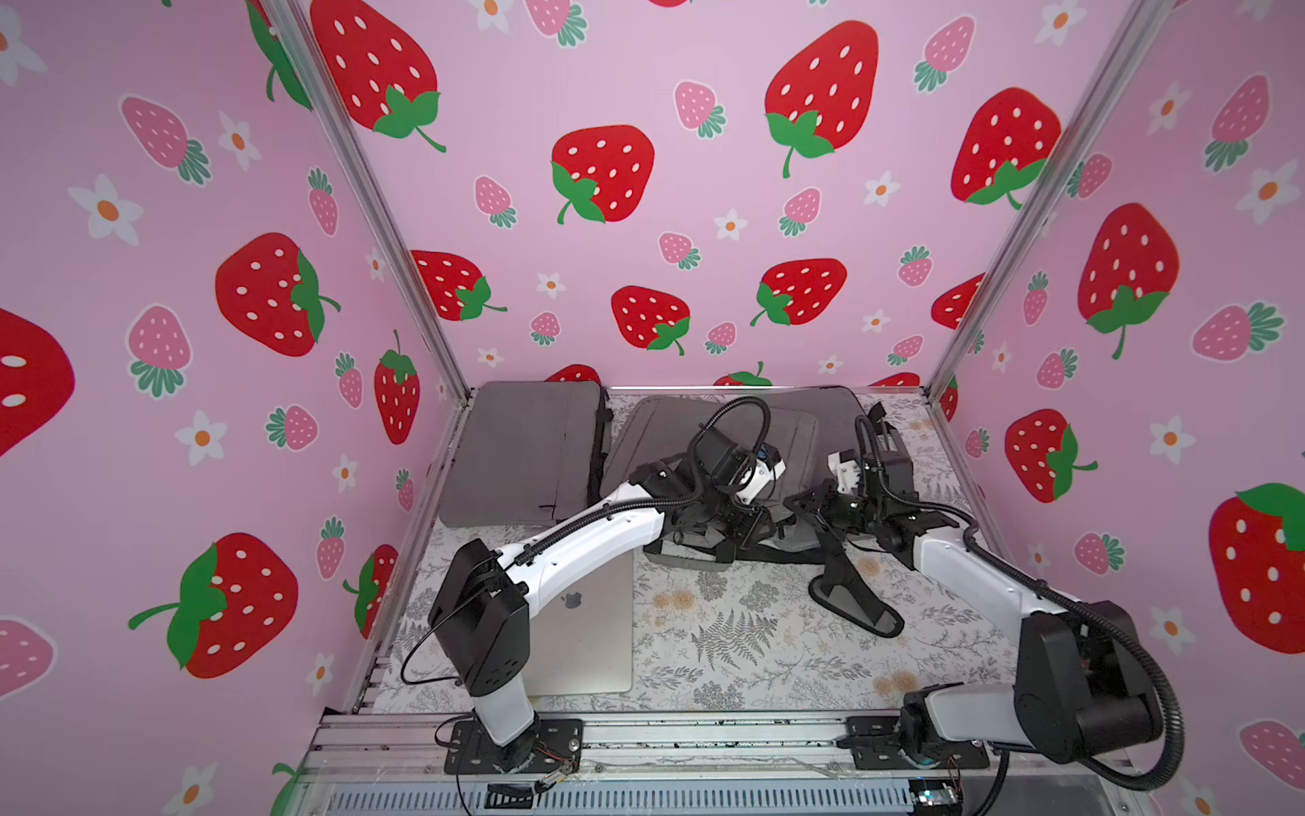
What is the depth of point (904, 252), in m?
1.003
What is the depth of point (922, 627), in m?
0.872
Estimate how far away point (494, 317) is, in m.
1.110
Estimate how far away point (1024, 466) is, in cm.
95.9
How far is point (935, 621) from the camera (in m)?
0.881
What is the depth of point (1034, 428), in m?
0.927
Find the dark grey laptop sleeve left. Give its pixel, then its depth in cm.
(520, 437), 112.4 cm
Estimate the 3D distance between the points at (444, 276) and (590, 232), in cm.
32.5
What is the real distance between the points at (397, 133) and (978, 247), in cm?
108.9
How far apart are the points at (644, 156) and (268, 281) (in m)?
0.604
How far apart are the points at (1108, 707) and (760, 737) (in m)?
0.476
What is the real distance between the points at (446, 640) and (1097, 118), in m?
1.174
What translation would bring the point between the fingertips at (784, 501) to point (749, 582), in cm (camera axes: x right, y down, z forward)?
-5.5, 15.7, 5.0
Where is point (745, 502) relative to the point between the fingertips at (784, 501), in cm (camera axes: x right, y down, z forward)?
-9.4, -1.9, -17.0
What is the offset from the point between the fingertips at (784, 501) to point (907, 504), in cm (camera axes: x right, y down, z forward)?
13.2, -1.8, -17.8
